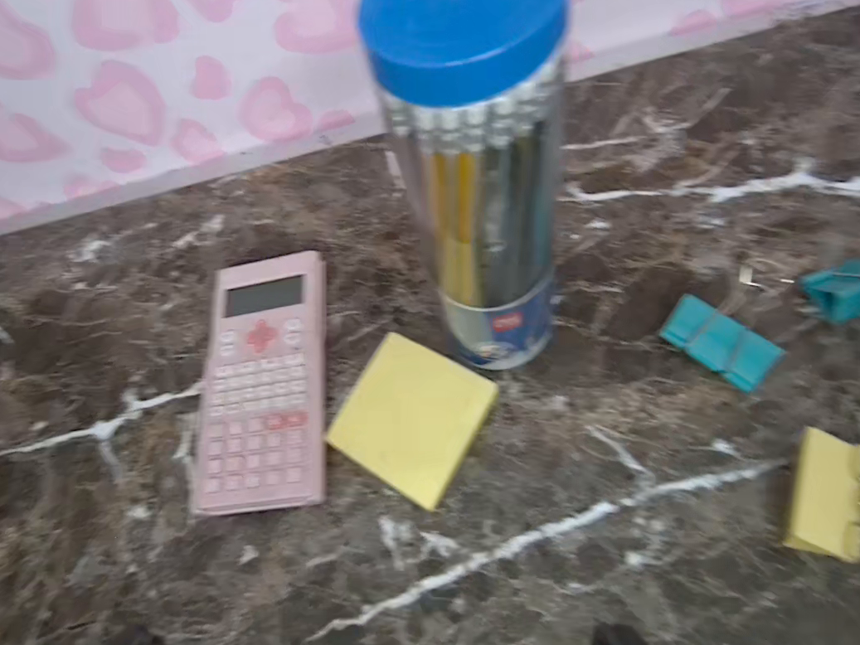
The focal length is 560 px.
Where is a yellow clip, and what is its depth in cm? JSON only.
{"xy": [827, 497], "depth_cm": 25.1}
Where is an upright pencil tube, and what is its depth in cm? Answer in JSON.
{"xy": [477, 186], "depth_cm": 20.3}
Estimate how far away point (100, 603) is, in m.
0.336
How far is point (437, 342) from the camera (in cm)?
35.2
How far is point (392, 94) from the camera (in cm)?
18.0
